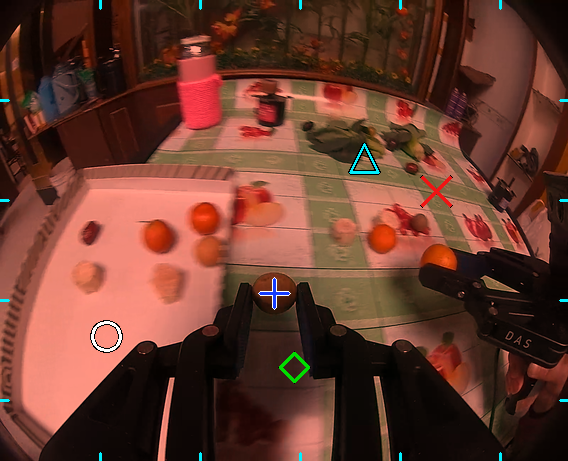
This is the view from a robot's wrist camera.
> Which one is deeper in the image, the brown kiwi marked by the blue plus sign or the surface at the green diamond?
The surface at the green diamond is farther.
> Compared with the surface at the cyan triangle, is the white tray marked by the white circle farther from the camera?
no
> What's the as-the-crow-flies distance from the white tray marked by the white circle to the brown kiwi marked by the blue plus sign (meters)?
Estimated: 0.152 m.
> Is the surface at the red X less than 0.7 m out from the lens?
yes
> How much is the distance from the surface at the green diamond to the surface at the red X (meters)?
Around 0.353 m.
